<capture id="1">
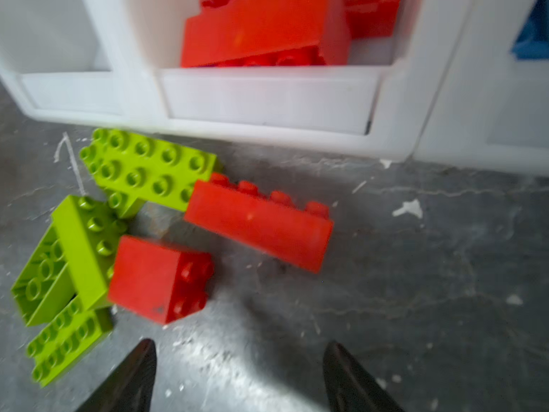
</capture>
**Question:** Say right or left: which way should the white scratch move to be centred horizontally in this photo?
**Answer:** Left.

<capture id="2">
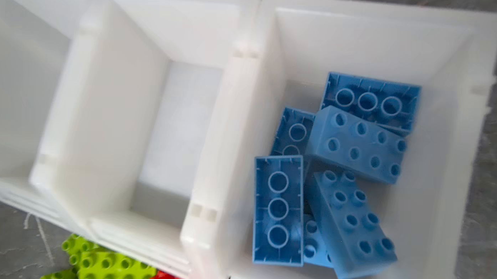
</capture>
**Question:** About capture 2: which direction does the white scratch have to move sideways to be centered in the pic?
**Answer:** Right.

